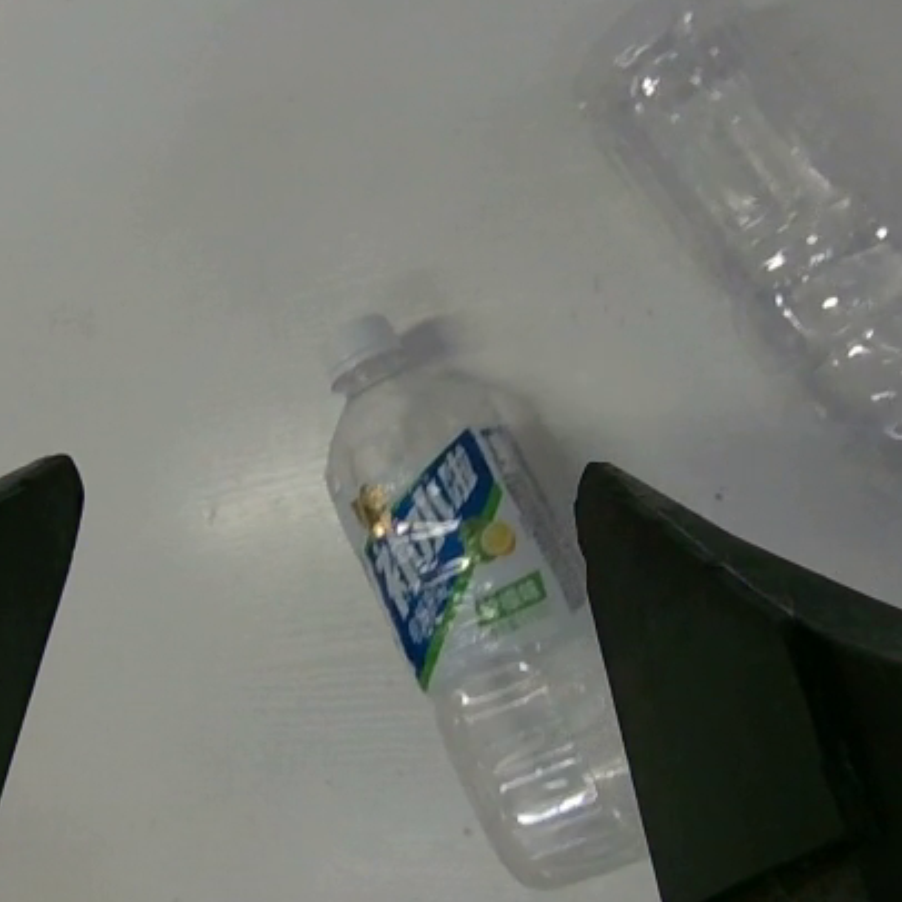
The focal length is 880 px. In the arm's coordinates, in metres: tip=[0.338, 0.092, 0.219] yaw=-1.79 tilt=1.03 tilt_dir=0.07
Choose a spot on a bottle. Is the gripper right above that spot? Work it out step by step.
Bottle: pixel (474, 567)
Going straight down, the gripper lands at: (568, 470)
Error right in the picture ≈ -0.017 m
Error up in the picture ≈ -0.029 m
Picture right, in the arm's axes = (cos(yaw), sin(yaw)) = (cos(-1.79), sin(-1.79)) = (-0.217, -0.976)
Picture up, in the arm's axes = (-sin(yaw), cos(yaw)) = (0.976, -0.217)
Move = error right · picture right + error up · picture up = -0.017 · (-0.217, -0.976) + (-0.029) · (0.976, -0.217) = (-0.025, 0.023) m
New position = tip + move = (0.338, 0.092) + (-0.025, 0.023) = (0.313, 0.115) m
Distance to move = √((-0.025)² + 0.023²) = 0.034 m
Lined up (within 0.02 m)? 0.034 ≥ 0.02, so no
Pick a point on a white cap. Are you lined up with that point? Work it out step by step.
White cap: pixel (365, 338)
Going straight down, the gripper lands at: (568, 470)
Error right in the picture ≈ -0.064 m
Error up in the picture ≈ 0.047 m
Picture right, in the arm's axes = (cos(yaw), sin(yaw)) = (cos(-1.79), sin(-1.79)) = (-0.217, -0.976)
Picture up, in the arm's axes = (-sin(yaw), cos(yaw)) = (0.976, -0.217)
Move = error right · picture right + error up · picture up = -0.064 · (-0.217, -0.976) + 0.047 · (0.976, -0.217) = (0.060, 0.052) m
New position = tip + move = (0.338, 0.092) + (0.060, 0.052) = (0.398, 0.144) m
Distance to move = √(0.060² + 0.052²) = 0.079 m
Lined up (within 0.02 m)? 0.079 ≥ 0.02, so no
